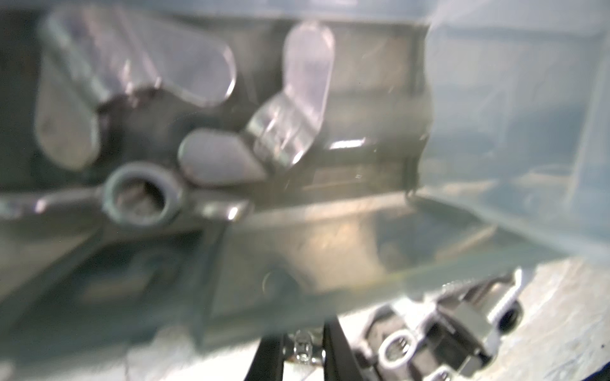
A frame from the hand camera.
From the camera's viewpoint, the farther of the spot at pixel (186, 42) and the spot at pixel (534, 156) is the spot at pixel (534, 156).
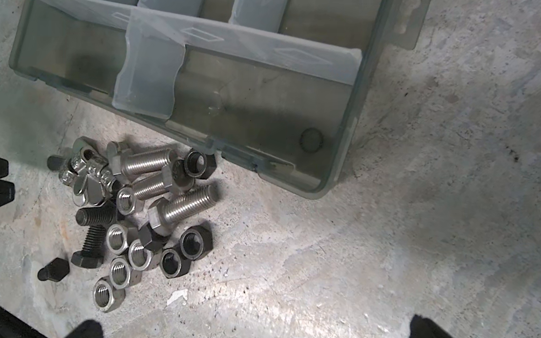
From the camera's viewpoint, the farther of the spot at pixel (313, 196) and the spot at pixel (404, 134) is the spot at pixel (404, 134).
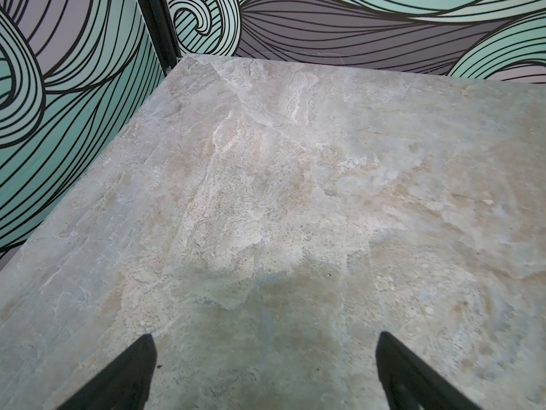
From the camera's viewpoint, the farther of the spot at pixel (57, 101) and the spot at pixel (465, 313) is the spot at pixel (57, 101).
